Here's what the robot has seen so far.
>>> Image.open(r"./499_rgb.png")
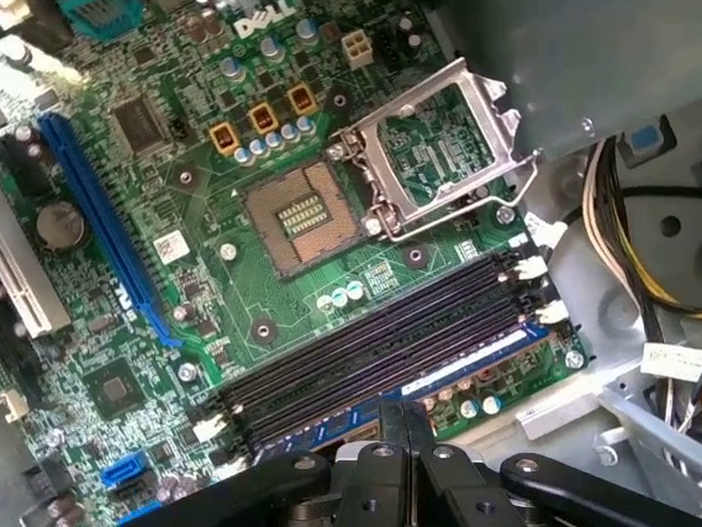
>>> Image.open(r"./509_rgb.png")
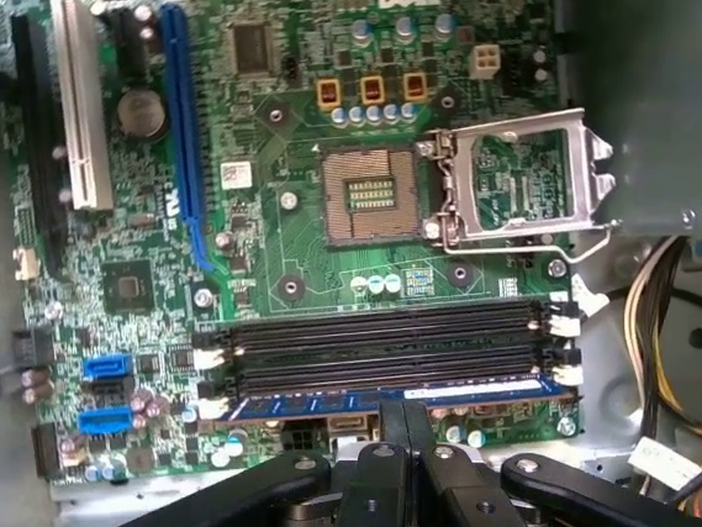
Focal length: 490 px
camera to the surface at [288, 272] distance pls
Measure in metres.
Its depth is about 0.218 m.
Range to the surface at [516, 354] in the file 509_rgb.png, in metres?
The surface at [516, 354] in the file 509_rgb.png sits about 0.212 m away.
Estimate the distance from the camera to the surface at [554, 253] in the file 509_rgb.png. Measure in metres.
It's about 0.215 m away.
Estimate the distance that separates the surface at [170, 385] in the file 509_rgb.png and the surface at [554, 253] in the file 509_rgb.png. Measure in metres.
Close to 0.183 m.
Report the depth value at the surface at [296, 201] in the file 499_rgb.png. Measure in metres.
It's about 0.213 m away.
